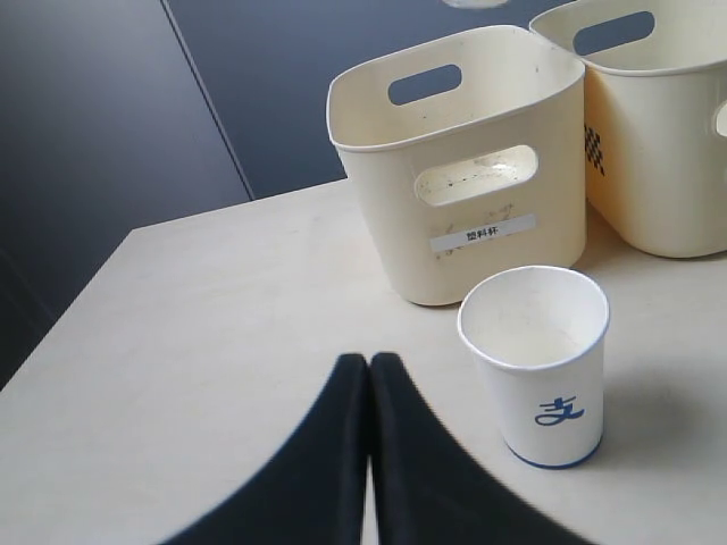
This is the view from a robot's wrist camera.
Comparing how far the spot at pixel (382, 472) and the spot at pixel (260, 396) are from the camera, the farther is the spot at pixel (260, 396).
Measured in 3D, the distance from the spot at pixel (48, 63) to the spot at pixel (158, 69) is 181 mm.
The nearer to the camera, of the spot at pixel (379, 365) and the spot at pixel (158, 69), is the spot at pixel (379, 365).
